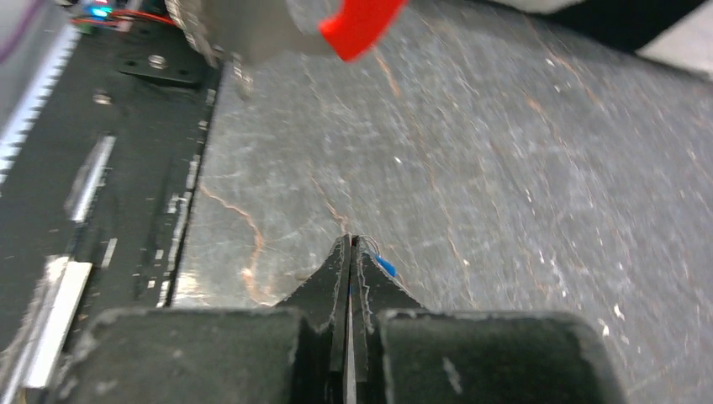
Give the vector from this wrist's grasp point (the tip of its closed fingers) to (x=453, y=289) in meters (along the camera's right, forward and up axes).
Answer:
(0.078, 0.129, -0.049)

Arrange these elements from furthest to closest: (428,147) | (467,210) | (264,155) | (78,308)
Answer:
(428,147), (467,210), (264,155), (78,308)

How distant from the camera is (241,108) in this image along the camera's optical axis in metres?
0.312

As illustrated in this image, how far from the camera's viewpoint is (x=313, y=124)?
322 mm

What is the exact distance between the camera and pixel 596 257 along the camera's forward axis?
0.328 meters

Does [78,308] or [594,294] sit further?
[594,294]

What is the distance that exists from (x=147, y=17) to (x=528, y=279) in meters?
0.401

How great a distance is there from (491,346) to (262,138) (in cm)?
29.3

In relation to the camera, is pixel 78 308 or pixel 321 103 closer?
pixel 78 308

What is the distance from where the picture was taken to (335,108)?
33.7 centimetres

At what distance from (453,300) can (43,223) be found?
0.283 metres

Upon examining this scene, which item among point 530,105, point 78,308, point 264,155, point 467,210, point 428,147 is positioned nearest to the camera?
point 78,308

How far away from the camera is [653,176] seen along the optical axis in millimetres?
403

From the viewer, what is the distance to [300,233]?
27.1cm

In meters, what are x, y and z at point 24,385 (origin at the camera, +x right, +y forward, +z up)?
(-0.175, 0.192, -0.096)

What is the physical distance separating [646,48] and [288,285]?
0.578 metres

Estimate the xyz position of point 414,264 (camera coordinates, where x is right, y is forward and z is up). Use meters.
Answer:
(0.047, 0.281, -0.047)

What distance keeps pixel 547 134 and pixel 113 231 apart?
41.0cm

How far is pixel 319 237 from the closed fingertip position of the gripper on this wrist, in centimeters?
12.6

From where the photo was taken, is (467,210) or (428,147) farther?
(428,147)

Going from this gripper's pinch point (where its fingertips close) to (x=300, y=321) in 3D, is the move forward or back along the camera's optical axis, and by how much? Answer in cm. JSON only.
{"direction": "back", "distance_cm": 11.2}

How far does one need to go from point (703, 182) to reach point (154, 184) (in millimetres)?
571

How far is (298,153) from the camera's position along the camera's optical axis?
0.997 ft

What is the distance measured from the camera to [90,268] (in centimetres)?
22.5

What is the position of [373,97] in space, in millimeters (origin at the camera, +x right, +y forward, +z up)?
(19, 356, 104)

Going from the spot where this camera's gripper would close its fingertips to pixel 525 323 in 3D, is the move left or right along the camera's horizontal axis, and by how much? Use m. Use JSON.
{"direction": "right", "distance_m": 0.017}

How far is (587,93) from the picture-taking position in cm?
44.8
